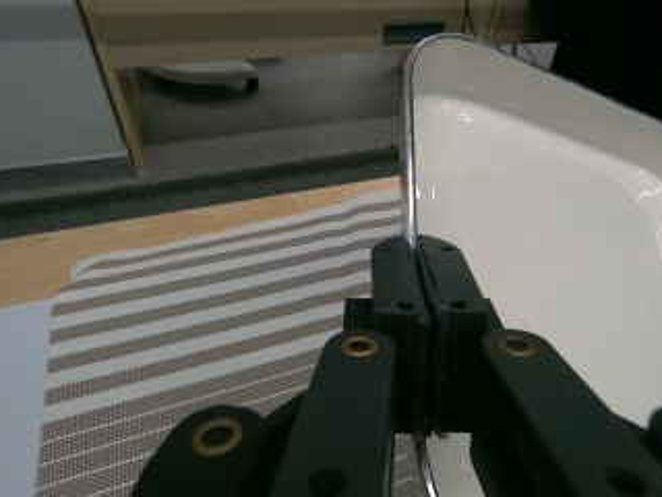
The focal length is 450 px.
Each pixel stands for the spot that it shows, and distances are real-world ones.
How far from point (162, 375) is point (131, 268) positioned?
0.105m

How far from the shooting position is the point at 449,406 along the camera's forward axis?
0.250ft

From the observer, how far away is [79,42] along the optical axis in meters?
1.117

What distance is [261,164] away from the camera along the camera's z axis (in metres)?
1.463

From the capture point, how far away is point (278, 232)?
405 millimetres

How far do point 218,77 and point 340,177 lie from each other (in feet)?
2.081

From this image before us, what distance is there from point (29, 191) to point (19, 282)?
43.63 inches

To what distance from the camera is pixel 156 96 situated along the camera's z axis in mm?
1722

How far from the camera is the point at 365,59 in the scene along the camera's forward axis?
206.5 centimetres

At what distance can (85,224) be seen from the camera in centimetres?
124.8

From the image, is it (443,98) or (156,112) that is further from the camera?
(156,112)

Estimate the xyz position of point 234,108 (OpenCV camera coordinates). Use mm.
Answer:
(-352, -518, 1694)

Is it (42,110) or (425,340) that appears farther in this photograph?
(42,110)

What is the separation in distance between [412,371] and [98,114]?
54.66 inches

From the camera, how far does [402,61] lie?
6.493 ft

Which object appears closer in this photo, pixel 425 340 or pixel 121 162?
pixel 425 340

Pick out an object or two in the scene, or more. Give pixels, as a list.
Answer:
- plate [588,239]

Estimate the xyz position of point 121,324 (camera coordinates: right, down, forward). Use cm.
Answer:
(-14.7, 5.3, 32.8)
